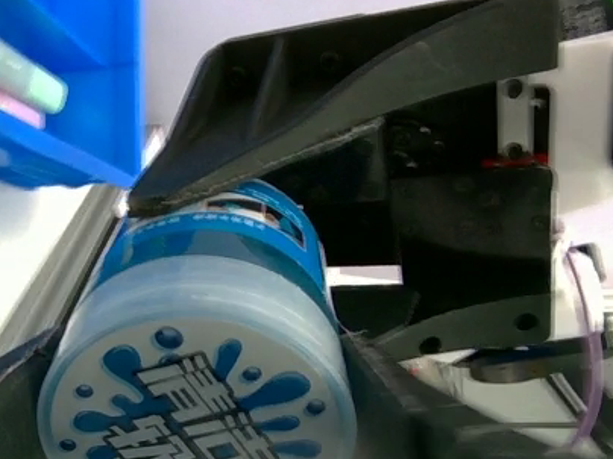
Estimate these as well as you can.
whats the distance to the splash-printed lid located at (x=198, y=423) from the gripper fingers
No need to be exact. about 3 cm
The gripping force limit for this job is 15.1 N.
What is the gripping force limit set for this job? The gripping force limit is 15.1 N.
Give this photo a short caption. Blue tub beside black gripper parts
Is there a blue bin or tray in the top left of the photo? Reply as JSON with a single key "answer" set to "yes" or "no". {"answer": "yes"}
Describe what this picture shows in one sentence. A close-up view shows a round blue container with a splash design and Chinese characters on its pale lid, next to black mechanical gripper parts, with part of a blue bin in the corner.
